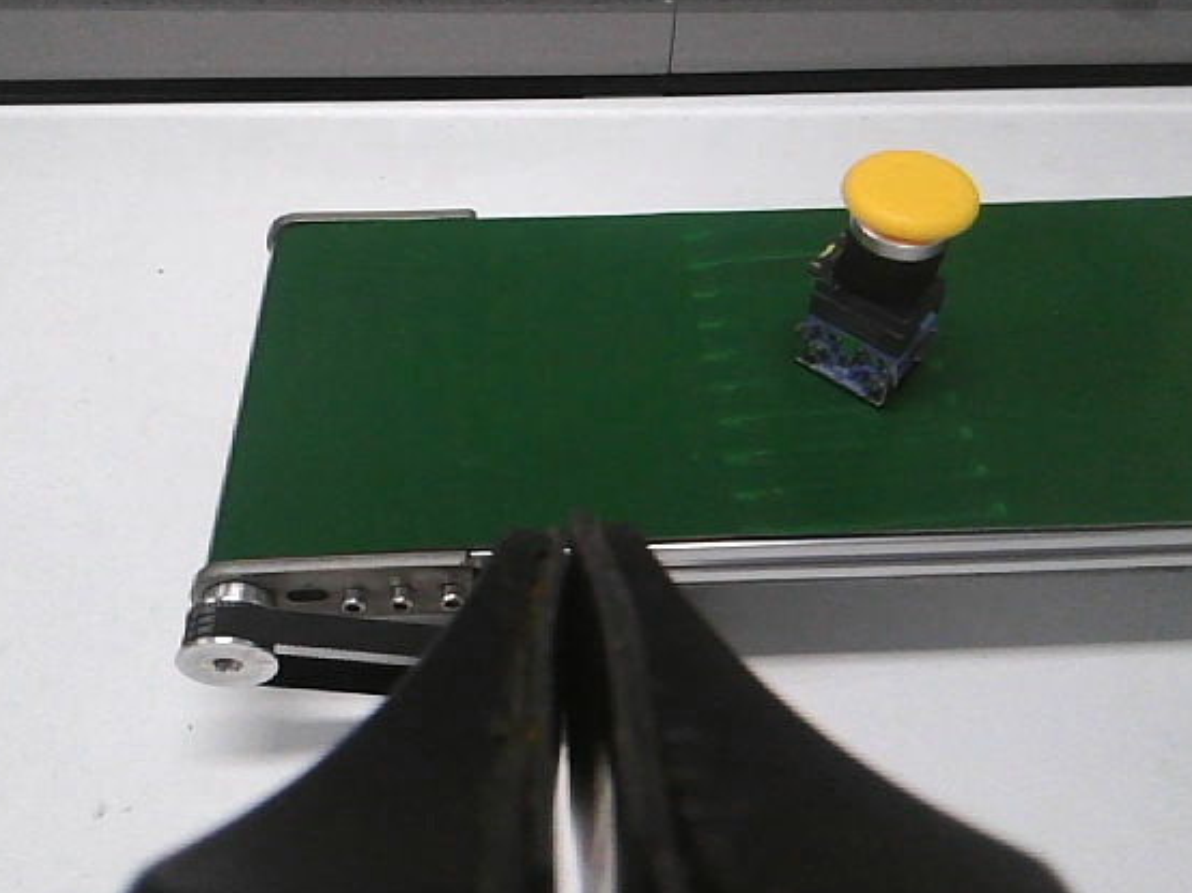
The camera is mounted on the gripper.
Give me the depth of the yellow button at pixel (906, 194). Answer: 311mm, roughly.
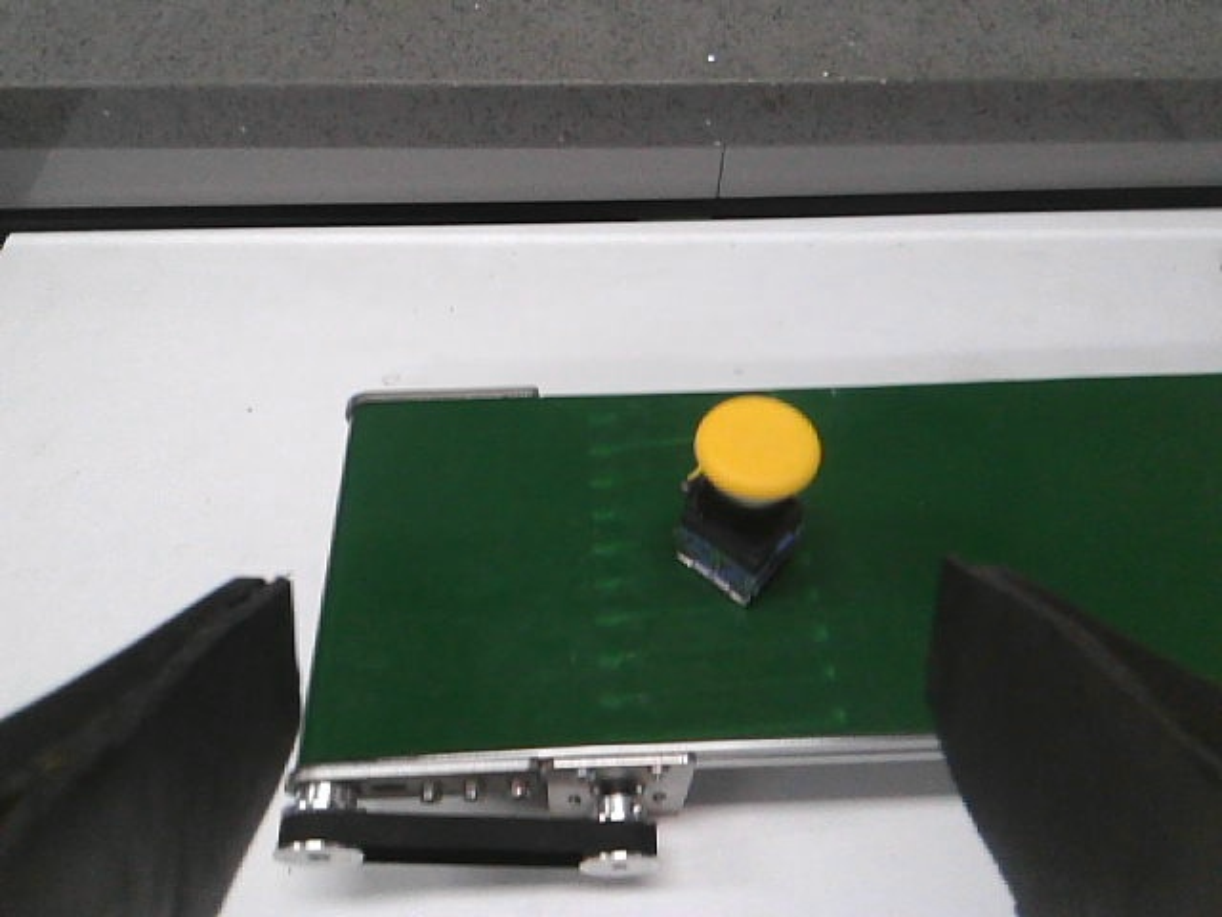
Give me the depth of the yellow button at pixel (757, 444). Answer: 300mm, roughly.
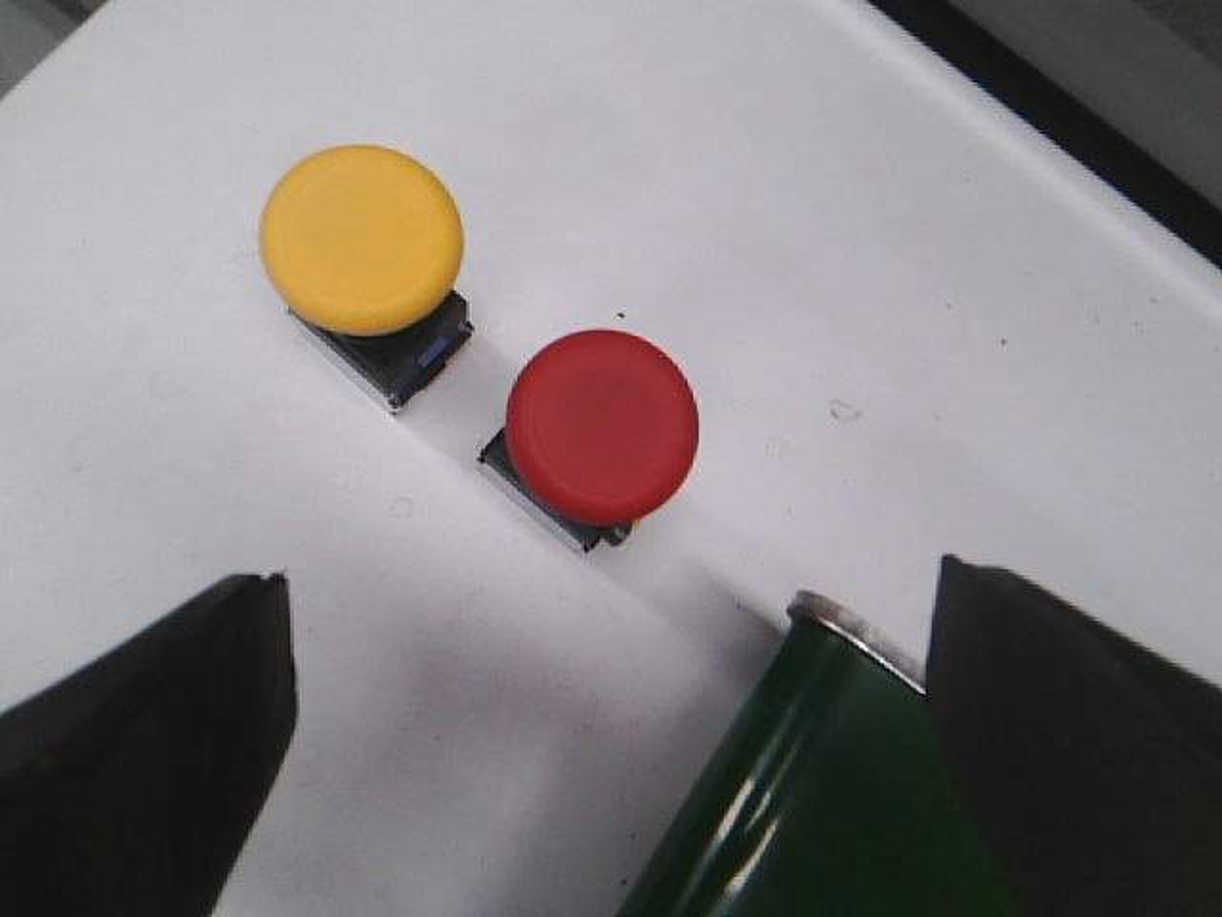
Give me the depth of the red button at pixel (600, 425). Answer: 184mm, roughly.
